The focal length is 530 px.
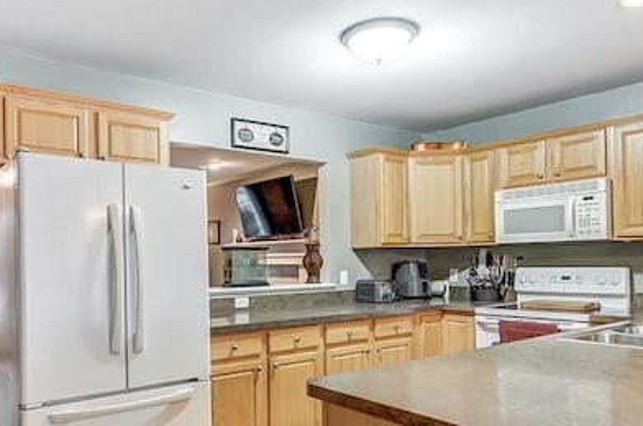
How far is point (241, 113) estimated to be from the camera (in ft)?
12.3

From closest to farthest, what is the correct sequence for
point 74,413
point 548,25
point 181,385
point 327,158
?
point 74,413 → point 181,385 → point 548,25 → point 327,158

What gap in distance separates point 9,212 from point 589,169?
3418 millimetres

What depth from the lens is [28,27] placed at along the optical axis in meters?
2.49

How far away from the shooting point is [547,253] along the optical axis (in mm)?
4188

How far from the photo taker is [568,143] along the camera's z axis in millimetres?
3812

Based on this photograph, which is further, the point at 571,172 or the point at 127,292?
the point at 571,172

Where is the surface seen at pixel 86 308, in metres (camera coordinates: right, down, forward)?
(-1.00, 0.40, 2.14)

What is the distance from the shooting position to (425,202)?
4383 millimetres

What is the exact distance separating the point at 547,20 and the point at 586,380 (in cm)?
188

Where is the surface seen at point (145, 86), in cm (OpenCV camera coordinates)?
(-109, -77, 326)

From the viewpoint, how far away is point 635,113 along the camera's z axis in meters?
3.76

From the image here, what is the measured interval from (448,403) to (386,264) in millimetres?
3407

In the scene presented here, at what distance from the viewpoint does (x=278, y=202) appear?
4.83m

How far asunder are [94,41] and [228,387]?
76.4 inches

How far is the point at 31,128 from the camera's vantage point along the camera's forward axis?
2.51 m

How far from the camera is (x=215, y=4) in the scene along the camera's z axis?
2.41 metres

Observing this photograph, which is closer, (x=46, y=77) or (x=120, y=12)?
(x=120, y=12)

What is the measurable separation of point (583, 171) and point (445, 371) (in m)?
2.59

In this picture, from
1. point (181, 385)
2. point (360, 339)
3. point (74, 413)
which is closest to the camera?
point (74, 413)

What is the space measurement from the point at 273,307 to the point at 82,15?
7.24ft

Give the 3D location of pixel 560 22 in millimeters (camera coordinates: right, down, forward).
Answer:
(1125, -901, 2803)

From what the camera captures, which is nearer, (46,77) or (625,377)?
(625,377)
